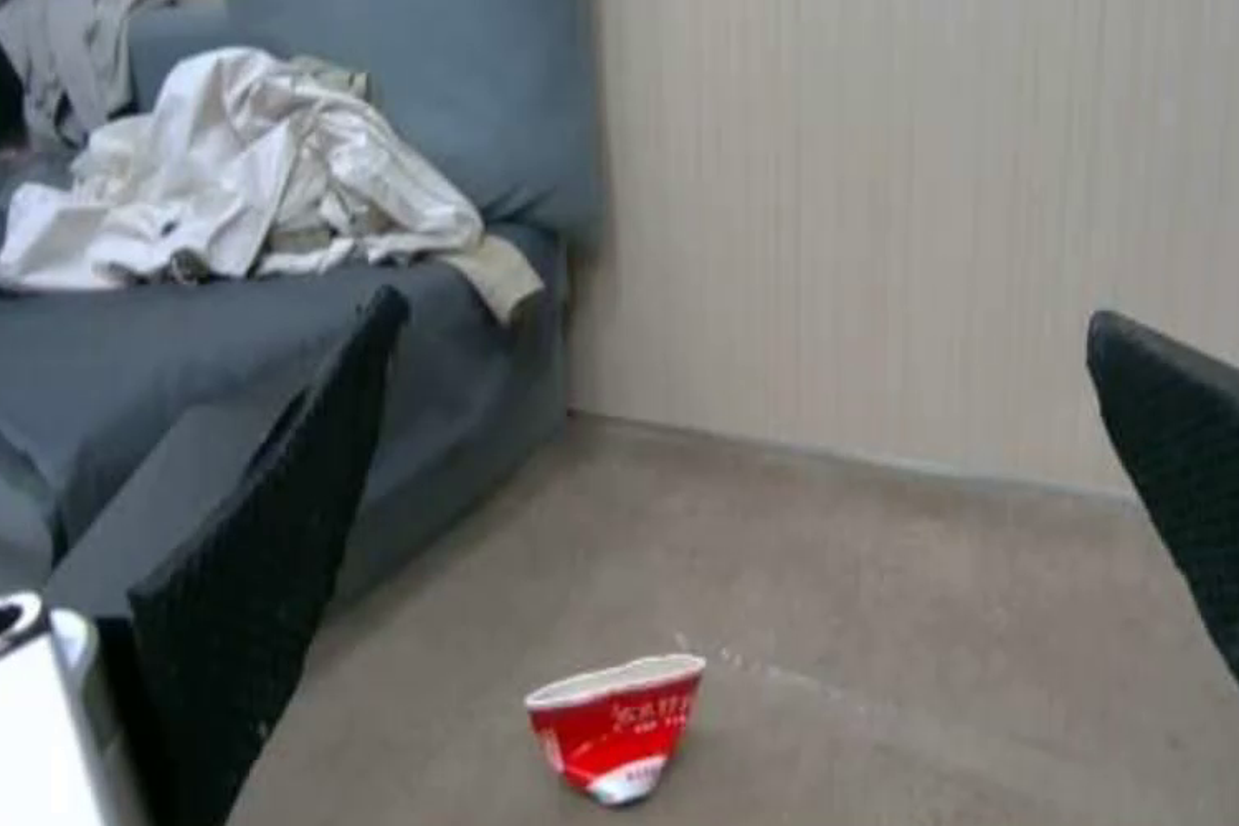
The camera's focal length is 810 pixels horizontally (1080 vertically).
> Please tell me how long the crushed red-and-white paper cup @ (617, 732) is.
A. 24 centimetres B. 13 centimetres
B
